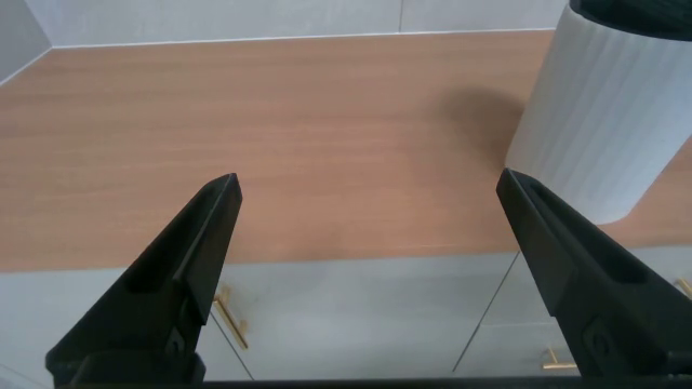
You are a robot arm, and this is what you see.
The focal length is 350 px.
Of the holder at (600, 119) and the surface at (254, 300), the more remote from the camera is the surface at (254, 300).
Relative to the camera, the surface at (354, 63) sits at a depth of sixty-five centimetres.
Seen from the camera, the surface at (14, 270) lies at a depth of thirty-four centimetres.
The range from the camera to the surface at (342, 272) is thirty-nine centimetres.
